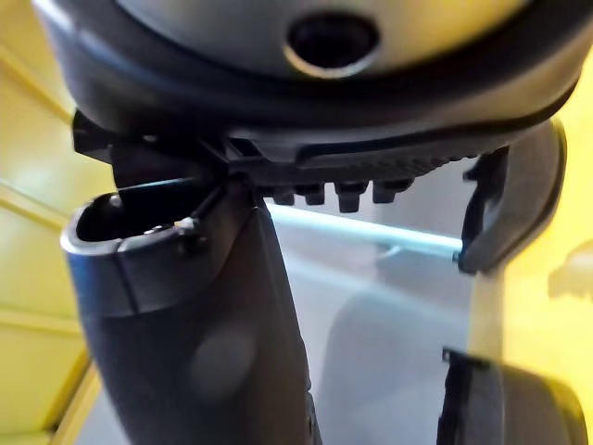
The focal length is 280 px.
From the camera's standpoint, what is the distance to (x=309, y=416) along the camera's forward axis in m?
0.101

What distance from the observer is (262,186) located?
0.278ft

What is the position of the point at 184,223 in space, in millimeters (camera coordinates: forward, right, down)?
(51, -21, -1)

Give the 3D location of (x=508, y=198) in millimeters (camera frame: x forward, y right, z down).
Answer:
(237, 172, -24)

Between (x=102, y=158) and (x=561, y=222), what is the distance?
0.264m

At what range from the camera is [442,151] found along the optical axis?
6.3 centimetres

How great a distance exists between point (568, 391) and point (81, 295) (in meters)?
0.226

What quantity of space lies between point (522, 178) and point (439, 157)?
210 millimetres

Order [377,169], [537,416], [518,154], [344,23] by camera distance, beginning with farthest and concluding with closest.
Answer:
[518,154]
[537,416]
[377,169]
[344,23]

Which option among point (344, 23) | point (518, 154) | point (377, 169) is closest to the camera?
point (344, 23)

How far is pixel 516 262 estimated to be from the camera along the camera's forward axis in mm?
243

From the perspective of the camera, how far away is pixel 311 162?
6.7 centimetres

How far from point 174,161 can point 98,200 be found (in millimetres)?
20

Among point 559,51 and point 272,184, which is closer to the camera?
point 559,51

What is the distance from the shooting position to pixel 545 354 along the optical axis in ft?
0.604

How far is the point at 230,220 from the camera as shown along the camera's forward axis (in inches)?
2.43

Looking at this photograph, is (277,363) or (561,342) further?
(561,342)

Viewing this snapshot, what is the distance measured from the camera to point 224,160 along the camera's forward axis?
68 mm

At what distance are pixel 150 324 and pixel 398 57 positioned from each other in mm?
64

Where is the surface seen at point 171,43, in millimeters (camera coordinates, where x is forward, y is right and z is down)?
(50, -23, -33)

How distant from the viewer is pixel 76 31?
0.156 feet

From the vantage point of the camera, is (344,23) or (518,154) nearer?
(344,23)
